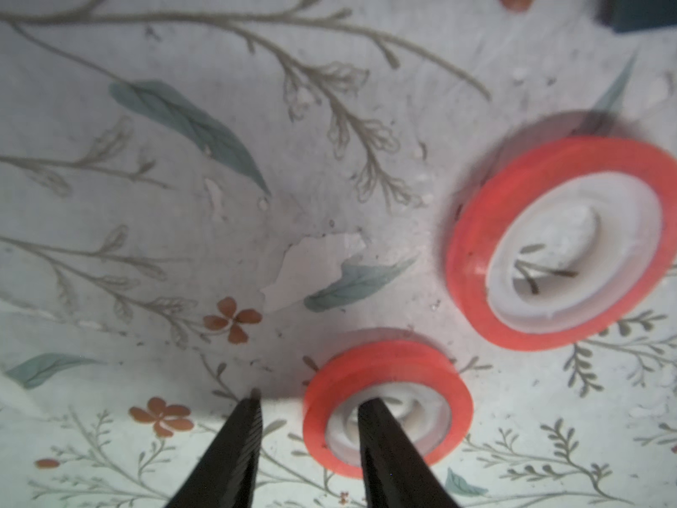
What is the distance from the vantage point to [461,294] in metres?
0.08

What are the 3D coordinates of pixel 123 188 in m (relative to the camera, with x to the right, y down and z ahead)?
(-0.049, -0.014, 0.061)

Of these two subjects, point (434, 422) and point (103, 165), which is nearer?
point (103, 165)

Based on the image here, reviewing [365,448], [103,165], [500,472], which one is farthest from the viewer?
[500,472]

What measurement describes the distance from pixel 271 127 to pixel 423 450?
10.9 cm

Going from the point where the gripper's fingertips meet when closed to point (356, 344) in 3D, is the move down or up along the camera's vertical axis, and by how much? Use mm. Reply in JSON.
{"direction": "up", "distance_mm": 25}

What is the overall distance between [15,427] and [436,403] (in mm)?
141

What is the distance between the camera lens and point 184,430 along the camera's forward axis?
0.09 meters

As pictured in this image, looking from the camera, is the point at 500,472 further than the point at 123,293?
Yes

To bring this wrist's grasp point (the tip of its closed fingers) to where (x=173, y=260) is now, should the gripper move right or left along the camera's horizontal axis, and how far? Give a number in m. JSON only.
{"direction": "left", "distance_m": 0.035}

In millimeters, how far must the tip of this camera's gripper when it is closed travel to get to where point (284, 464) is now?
28

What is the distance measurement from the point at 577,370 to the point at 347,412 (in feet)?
0.25

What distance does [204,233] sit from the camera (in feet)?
0.22

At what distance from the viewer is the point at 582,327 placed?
0.288 feet

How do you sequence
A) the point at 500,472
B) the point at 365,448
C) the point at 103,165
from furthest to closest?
1. the point at 500,472
2. the point at 365,448
3. the point at 103,165

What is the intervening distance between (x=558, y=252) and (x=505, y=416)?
61mm

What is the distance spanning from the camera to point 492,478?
0.402 ft

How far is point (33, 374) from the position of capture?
0.08m

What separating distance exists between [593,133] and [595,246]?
2.8 cm

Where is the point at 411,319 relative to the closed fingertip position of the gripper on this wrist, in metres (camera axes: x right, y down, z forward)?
(0.028, -0.032, -0.012)

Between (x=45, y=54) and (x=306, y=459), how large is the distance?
0.415ft

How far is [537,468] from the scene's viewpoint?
0.400 ft

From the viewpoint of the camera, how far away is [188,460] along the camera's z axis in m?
0.10

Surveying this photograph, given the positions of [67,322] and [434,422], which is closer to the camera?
[67,322]

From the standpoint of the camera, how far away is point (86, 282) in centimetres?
6.9

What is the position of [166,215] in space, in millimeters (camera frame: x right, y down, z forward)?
(-41, -9, 64)

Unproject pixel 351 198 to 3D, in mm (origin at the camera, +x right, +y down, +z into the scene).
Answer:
(3, -12, 67)
